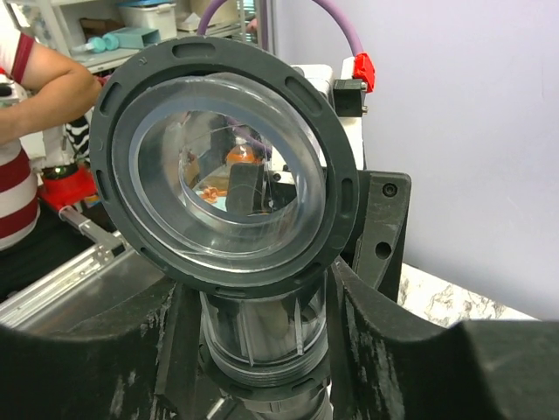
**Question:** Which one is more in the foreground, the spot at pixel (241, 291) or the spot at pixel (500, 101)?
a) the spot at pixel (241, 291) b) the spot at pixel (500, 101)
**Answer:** a) the spot at pixel (241, 291)

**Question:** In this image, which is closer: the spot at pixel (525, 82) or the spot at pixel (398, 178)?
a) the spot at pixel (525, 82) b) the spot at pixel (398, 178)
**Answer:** b) the spot at pixel (398, 178)

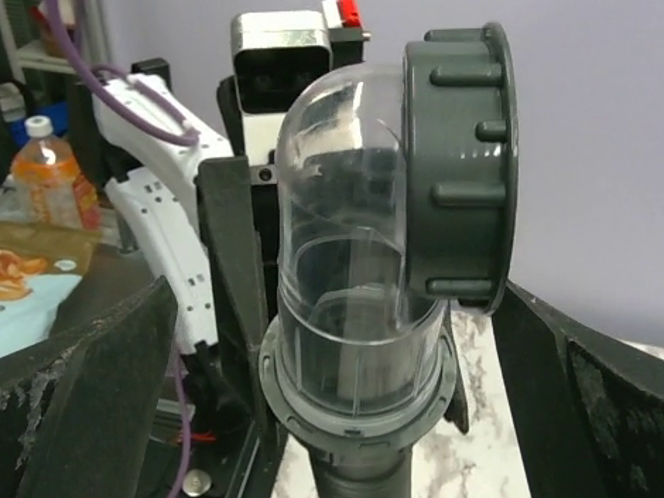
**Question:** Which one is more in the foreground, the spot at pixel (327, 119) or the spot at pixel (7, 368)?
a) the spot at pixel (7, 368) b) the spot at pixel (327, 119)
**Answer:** a) the spot at pixel (7, 368)

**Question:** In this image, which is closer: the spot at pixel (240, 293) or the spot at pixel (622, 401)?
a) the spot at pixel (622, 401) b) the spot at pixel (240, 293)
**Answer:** a) the spot at pixel (622, 401)

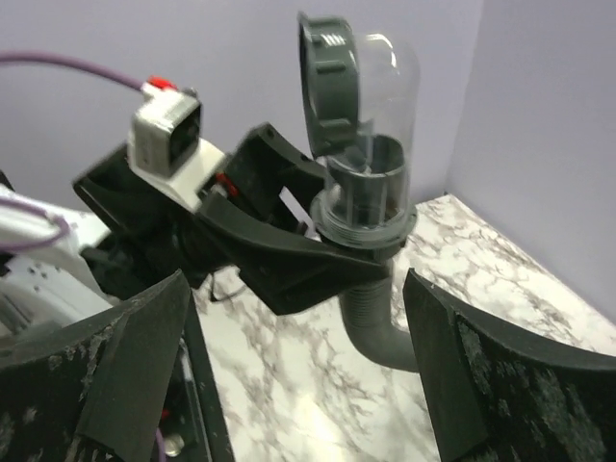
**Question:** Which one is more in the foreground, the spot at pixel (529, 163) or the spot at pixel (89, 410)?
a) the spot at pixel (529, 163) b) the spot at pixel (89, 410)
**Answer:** b) the spot at pixel (89, 410)

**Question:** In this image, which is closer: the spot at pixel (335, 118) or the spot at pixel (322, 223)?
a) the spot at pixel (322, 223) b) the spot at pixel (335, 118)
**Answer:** b) the spot at pixel (335, 118)

